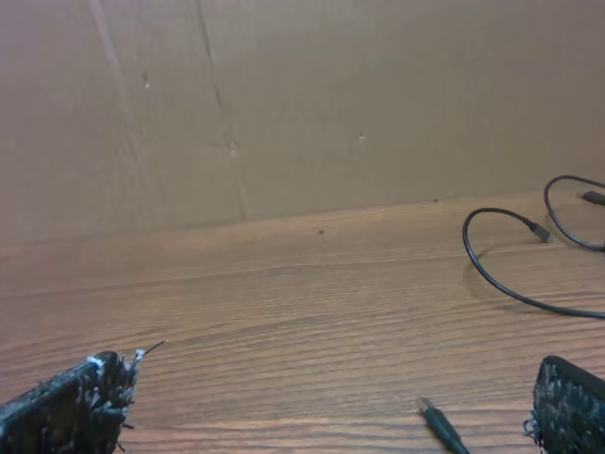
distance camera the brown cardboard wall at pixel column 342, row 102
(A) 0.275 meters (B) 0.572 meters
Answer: B
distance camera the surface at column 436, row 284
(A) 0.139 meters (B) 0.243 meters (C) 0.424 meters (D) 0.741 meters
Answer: C
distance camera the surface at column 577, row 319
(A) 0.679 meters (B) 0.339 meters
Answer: B
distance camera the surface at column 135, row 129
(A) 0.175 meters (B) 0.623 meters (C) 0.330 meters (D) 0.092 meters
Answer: B
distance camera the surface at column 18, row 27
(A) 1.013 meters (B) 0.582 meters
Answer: B
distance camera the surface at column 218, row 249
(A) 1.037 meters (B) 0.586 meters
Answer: B
